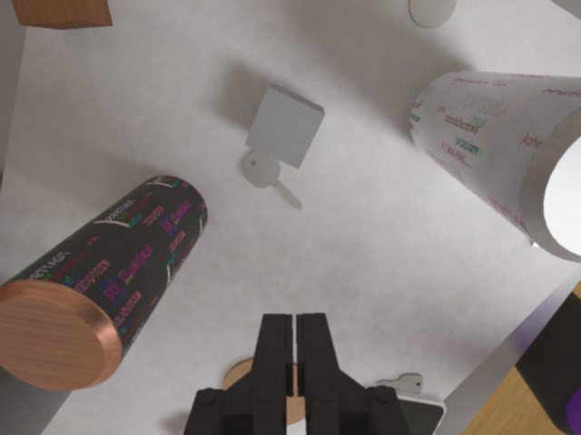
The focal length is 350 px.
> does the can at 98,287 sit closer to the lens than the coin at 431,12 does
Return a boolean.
true
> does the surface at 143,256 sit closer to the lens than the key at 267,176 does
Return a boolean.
true
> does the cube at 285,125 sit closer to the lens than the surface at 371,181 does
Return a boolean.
true
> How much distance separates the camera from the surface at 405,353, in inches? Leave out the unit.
11.7
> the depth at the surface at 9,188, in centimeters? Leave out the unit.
25.3
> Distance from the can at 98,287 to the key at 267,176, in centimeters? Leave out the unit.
13.0
